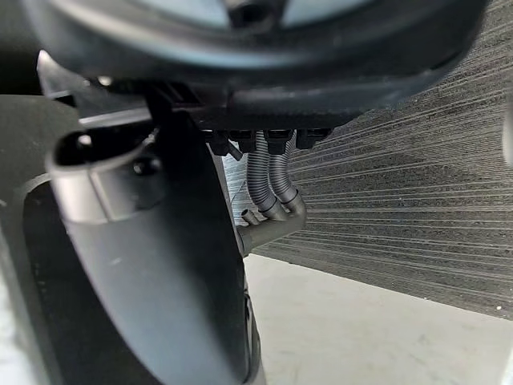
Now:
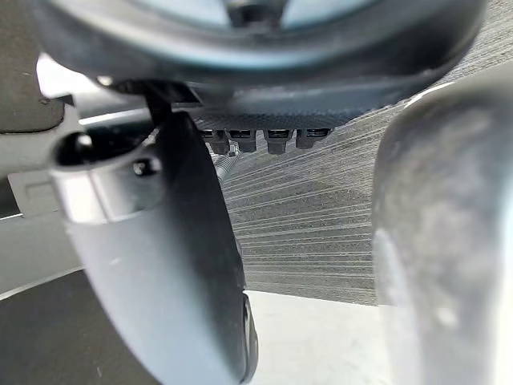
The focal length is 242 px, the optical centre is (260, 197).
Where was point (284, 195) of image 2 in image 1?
[359, 168]
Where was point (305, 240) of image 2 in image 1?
[376, 220]
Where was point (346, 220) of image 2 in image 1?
[434, 202]
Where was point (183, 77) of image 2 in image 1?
on the gripper
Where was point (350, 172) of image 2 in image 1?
[450, 144]
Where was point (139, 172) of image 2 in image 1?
on the gripper
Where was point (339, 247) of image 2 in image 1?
[418, 233]
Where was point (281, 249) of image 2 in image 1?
[346, 227]
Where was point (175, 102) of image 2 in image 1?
on the gripper
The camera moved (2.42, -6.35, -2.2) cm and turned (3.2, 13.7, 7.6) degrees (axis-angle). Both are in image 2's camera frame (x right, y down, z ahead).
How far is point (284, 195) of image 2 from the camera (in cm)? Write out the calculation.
Match in image 1: (359, 168)
Lens distortion: small
With the camera's turn undone = (359, 168) rotated by (-3.2, -13.7, -7.6) degrees = (293, 175)
Parallax in y = 175 - 195 = -20 px
Pixels from centre = 175 - 197 = -22 px
Depth = (focal length × move down - pixels from centre × move ahead) / parallax = (242 × (-6.35) - (-22) × (-2.2)) / (-20) = (-1536.7 - 48.4) / (-20) = -1585.1 / (-20) = 79.3 cm
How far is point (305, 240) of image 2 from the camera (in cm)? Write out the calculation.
Match in image 1: (376, 220)
Lens distortion: small
With the camera's turn undone = (376, 220) rotated by (-3.2, -13.7, -7.6) degrees = (314, 221)
Parallax in y = 221 - 240 = -19 px
Pixels from centre = 221 - 197 = 24 px
Depth = (focal length × move down - pixels from centre × move ahead) / parallax = (242 × (-6.35) - 24 × (-2.2)) / (-19) = (-1536.7 - (-52.8)) / (-19) = -1483.9 / (-19) = 78.1 cm
